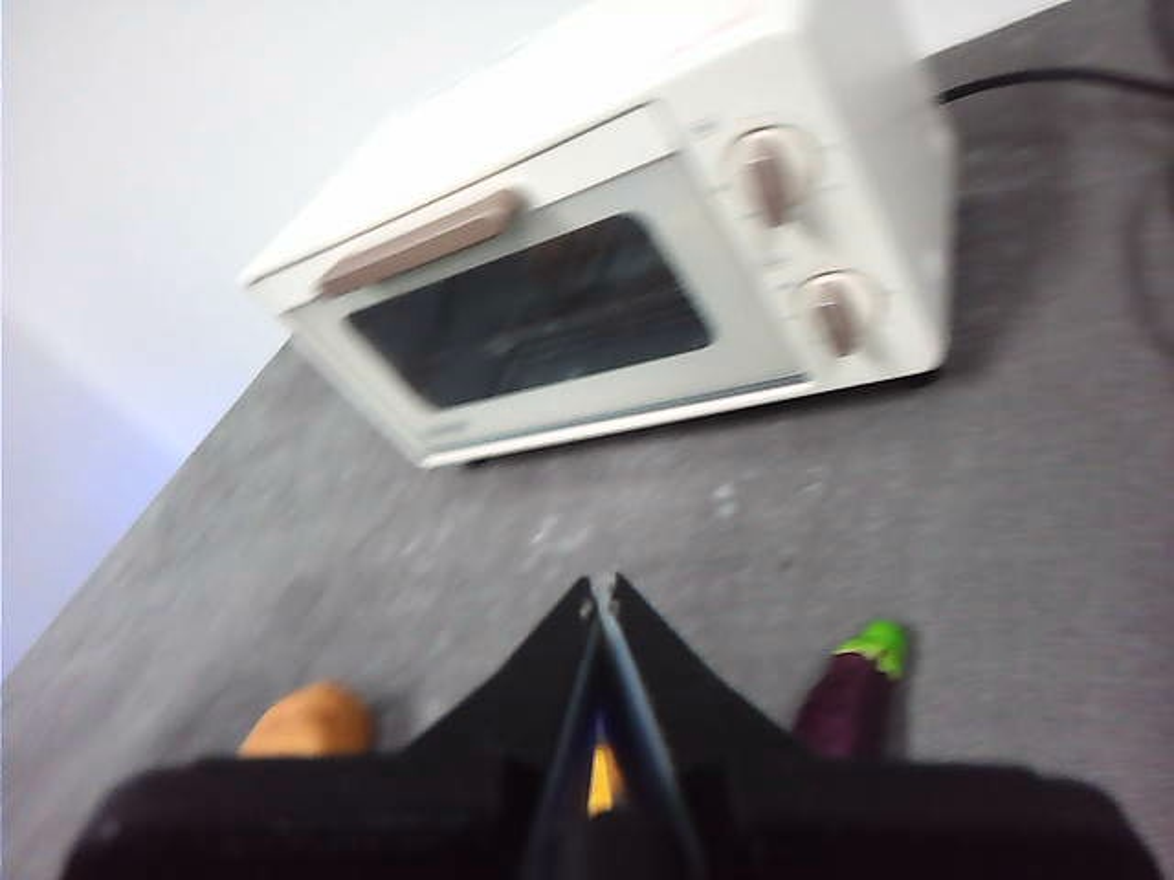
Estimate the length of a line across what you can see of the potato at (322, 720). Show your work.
Actual span ≈ 5.9 cm
Opposite edges: (259, 720), (376, 720)
Span in pixels = 376 − 259 = 117 px
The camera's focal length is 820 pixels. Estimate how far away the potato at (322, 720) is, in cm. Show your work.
Depth = focal length × actual span / span in pixels = 820 × 5.9 / 117 = 41.4 cm
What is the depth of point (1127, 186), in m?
0.45
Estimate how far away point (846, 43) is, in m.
0.34
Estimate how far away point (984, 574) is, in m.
0.34
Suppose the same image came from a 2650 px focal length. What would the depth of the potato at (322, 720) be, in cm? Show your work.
Depth = focal length × actual span / span in pixels = 2650 × 5.9 / 117 = 133.6 cm
